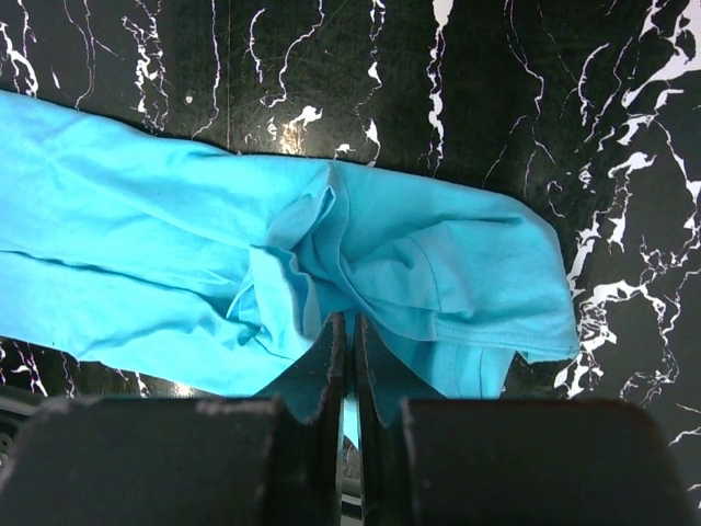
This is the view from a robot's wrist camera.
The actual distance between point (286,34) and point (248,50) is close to 3 cm.
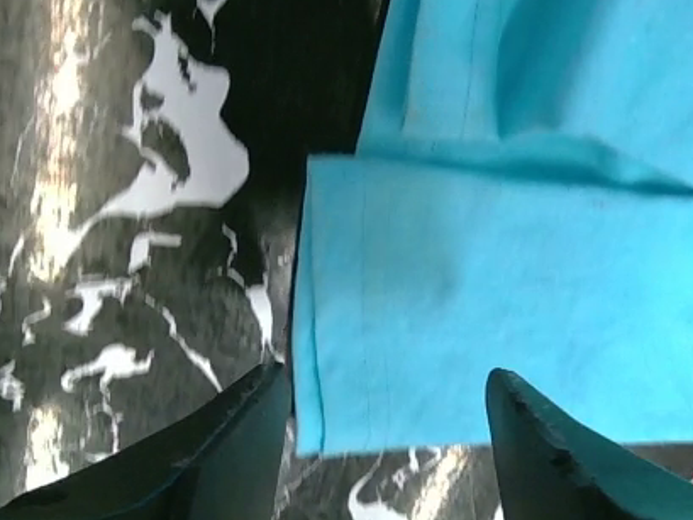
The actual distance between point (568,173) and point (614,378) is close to 7 cm.
